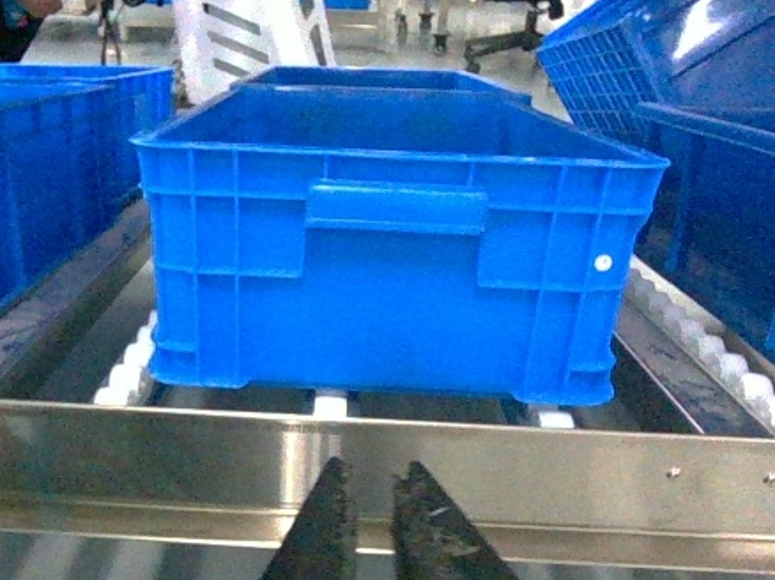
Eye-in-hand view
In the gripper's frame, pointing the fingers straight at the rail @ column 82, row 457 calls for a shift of 149 mm left and 214 mm down.
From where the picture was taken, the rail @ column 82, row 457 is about 430 mm away.
